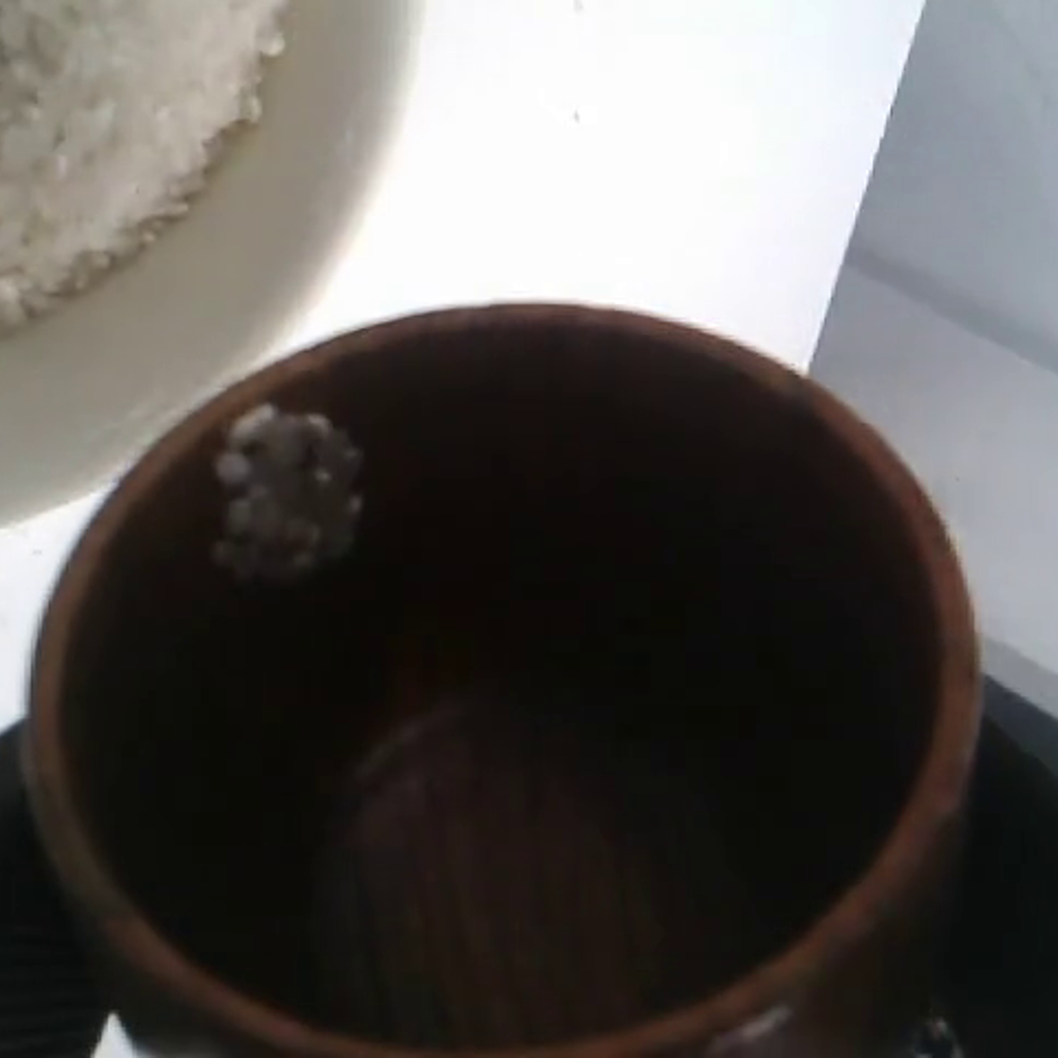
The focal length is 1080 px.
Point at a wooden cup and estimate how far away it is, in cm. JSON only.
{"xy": [512, 660], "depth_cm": 13.1}
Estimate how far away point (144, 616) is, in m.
0.098
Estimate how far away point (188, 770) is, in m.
0.105
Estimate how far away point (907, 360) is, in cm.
68.1
